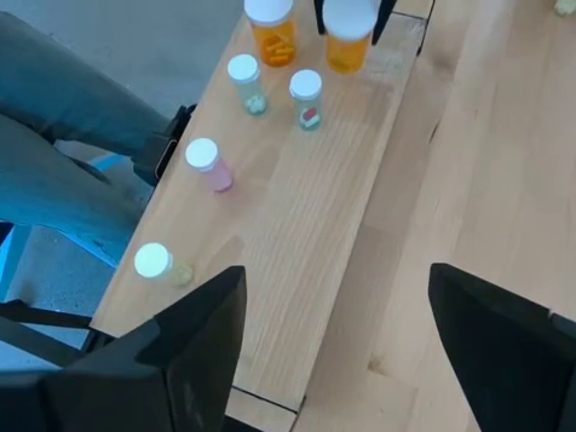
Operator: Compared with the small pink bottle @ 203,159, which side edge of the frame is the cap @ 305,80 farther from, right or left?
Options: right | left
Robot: left
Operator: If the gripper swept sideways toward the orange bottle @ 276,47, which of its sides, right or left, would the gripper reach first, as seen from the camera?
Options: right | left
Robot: right
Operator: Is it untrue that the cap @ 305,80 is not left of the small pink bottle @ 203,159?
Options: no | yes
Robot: no
